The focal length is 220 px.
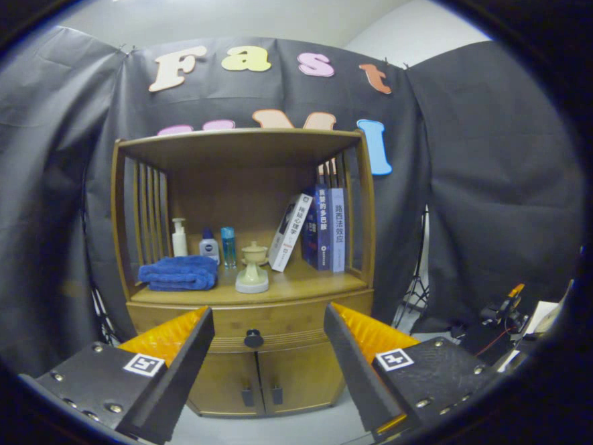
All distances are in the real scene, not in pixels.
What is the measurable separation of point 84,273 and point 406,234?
4.653ft

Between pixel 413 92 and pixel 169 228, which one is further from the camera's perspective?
pixel 413 92

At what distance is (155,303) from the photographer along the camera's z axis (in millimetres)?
352

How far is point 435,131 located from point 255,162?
106.7cm

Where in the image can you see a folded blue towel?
(178, 273)

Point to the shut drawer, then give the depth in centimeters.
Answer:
(264, 323), 40.3 centimeters

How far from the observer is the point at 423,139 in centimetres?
102.0

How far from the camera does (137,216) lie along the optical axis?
0.423m

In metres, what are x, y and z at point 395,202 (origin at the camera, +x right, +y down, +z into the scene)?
(0.458, -0.103, 0.936)

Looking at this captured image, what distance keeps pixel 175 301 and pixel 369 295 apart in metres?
0.420

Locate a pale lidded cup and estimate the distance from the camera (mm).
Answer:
(252, 268), 471 mm

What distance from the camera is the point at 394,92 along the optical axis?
96.6cm

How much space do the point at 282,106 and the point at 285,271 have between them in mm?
726

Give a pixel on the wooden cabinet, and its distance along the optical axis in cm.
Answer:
[243,377], 40.5 cm

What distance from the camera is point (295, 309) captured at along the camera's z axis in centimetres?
41.8

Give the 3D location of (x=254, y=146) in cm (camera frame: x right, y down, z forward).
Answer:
(-9.6, -21.2, 49.6)

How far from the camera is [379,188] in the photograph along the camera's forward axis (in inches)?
36.42

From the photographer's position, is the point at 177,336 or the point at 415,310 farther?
the point at 415,310

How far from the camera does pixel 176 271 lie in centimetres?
41.7

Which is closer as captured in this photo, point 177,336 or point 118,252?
point 177,336

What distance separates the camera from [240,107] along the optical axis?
2.394 feet

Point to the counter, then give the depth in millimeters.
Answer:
(304, 285), 492 millimeters
